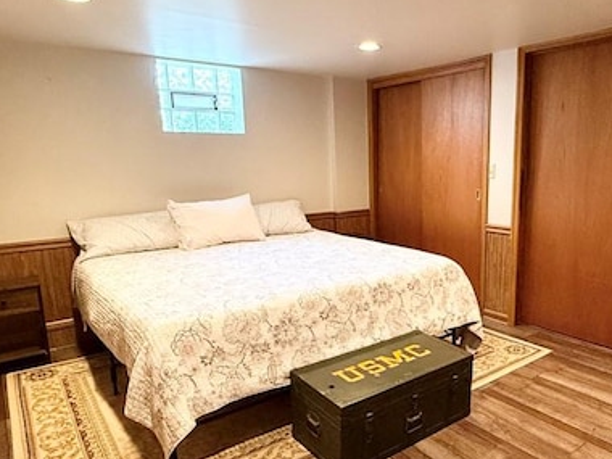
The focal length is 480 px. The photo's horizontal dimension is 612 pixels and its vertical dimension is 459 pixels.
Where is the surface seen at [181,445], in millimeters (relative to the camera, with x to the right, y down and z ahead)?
(-548, 988, 2269)

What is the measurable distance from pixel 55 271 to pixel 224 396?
2094mm

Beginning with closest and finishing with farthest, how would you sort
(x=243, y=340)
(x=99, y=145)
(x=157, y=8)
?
(x=243, y=340), (x=157, y=8), (x=99, y=145)

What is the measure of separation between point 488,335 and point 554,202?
107cm

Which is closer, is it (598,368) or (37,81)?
(598,368)

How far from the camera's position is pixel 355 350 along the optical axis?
2.38 m

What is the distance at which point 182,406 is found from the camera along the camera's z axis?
197 centimetres

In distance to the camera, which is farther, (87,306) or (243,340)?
(87,306)

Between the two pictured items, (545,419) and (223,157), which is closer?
(545,419)

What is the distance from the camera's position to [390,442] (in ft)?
6.55

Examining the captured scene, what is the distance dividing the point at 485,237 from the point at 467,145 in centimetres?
75

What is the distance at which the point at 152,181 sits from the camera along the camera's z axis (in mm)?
3912

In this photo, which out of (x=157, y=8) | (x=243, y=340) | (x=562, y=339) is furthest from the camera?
(x=562, y=339)

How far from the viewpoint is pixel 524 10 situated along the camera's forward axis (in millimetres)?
2363

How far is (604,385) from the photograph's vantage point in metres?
2.44

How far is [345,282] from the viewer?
247cm

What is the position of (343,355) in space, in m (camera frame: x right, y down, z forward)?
(0.20, 0.62, 2.33)

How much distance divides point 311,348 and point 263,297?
1.10ft

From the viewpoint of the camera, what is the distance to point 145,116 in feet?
12.6

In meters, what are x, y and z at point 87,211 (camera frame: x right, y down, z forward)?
(-1.50, -0.11, 3.71)

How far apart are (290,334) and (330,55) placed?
7.20 feet

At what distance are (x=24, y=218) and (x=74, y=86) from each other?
943mm

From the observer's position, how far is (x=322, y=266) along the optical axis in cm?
279
